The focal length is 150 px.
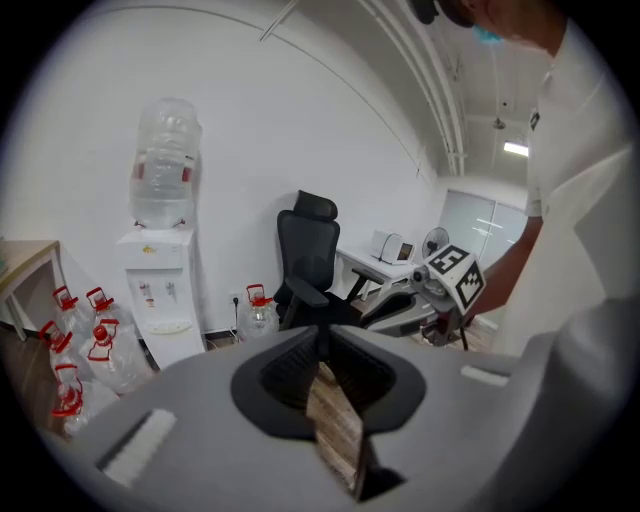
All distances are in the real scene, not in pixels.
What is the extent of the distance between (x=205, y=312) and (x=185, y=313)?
0.373 m

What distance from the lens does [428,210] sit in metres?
2.722

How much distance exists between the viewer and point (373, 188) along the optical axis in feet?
4.626

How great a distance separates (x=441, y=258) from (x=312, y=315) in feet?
2.684

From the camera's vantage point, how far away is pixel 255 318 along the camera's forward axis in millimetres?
773

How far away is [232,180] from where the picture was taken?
2.300 feet

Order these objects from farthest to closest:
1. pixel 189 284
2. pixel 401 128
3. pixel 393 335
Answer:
1. pixel 401 128
2. pixel 189 284
3. pixel 393 335

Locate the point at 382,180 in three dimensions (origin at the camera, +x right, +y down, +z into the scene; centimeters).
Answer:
(65.5, -79.8, 145.7)

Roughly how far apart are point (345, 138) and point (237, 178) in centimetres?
88.3

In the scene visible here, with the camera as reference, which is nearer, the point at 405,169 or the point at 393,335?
the point at 393,335

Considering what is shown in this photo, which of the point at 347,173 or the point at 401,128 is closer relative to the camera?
the point at 347,173

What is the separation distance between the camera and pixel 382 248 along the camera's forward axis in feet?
4.238

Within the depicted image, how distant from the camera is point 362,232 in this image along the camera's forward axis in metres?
1.528

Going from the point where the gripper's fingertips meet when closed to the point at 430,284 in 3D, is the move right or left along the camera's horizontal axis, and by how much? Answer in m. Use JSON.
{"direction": "right", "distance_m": 0.158}

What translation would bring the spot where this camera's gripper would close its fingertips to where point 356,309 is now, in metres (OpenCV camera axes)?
(0.242, 0.337, 0.912)

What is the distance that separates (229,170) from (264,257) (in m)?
0.577

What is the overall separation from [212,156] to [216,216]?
0.320 meters

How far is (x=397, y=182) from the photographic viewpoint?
5.403 ft

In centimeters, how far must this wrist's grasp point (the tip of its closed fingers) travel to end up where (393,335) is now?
13.7

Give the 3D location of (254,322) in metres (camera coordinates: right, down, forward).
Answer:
(-0.375, 0.381, 0.765)

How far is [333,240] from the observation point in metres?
1.157

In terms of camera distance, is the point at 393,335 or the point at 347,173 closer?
the point at 393,335

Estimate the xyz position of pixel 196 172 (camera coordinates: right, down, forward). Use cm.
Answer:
(-62.4, -41.3, 57.0)

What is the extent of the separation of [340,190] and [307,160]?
0.375 m

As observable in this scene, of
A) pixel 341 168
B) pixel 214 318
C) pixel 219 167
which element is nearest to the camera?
pixel 219 167

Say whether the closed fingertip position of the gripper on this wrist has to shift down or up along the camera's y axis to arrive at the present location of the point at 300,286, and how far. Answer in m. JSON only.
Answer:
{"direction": "down", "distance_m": 0.083}

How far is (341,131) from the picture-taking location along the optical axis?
975mm
